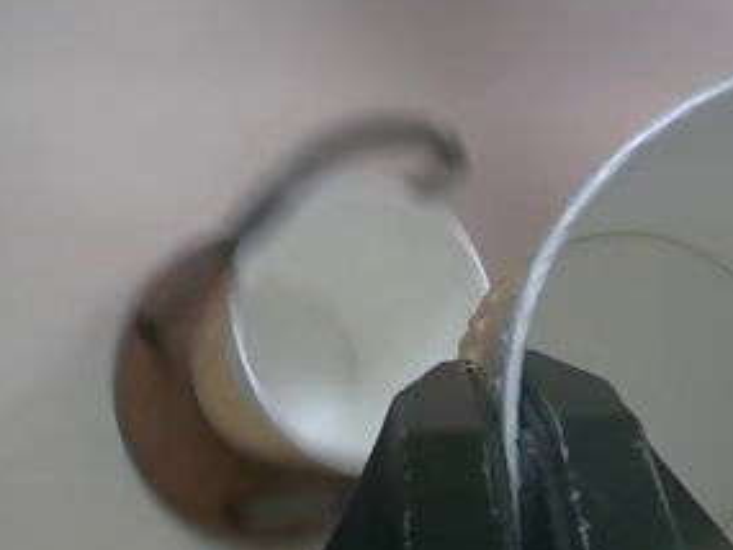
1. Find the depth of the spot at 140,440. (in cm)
31.0 centimetres
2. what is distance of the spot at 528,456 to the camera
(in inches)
3.0 inches
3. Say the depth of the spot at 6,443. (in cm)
30.5 centimetres
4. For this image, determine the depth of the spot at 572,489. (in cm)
6.9 centimetres
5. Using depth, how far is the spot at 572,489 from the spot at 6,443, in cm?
26.8 centimetres
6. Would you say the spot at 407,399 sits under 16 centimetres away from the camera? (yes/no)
Yes
